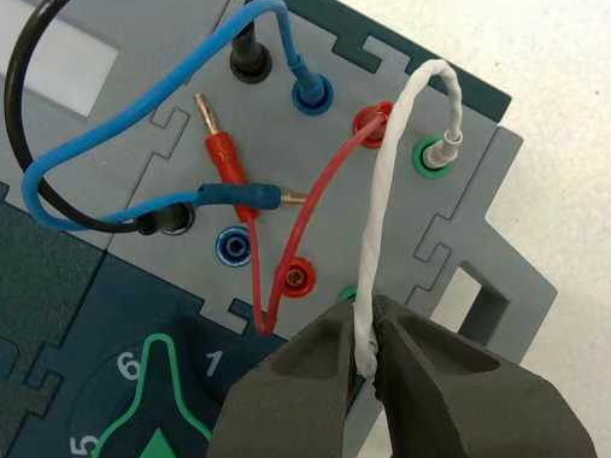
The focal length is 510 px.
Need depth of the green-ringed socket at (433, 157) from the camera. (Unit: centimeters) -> roughly 16.2 centimeters
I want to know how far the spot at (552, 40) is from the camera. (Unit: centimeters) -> roughly 25.1 centimeters
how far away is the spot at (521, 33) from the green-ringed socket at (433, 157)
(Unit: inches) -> roughly 5.3 inches
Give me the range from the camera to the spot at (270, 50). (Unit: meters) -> roughly 0.168 meters
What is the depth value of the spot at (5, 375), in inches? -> roughly 7.0 inches
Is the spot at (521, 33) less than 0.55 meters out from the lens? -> yes
